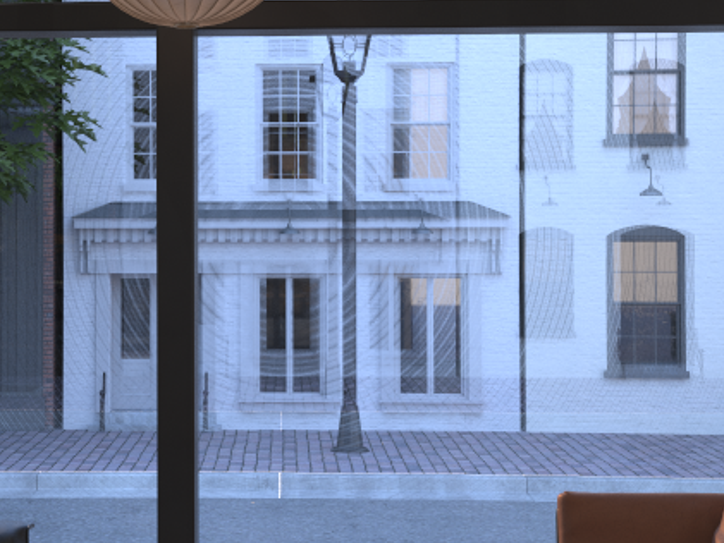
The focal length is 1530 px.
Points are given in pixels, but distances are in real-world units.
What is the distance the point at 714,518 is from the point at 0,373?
1937mm

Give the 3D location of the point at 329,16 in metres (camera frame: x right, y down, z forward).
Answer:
(-0.09, -0.68, 4.08)

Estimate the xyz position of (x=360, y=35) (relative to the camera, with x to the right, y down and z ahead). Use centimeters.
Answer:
(-1, -66, 423)

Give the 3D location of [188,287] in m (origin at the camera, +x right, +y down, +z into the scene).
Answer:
(-0.46, 0.04, 4.03)

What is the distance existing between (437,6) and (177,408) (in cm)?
128

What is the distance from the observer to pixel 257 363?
424 centimetres

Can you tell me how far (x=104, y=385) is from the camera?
166 inches

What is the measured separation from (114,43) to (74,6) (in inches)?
7.7

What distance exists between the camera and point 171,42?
4.01m

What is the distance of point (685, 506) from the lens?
3.99m

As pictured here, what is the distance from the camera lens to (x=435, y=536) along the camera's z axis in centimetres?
428

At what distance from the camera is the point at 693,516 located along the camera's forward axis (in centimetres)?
398

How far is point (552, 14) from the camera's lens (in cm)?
411

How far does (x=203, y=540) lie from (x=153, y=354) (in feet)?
1.76

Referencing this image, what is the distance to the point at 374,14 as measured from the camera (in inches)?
161

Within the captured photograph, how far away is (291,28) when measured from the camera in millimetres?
4077

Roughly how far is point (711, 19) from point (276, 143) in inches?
47.3
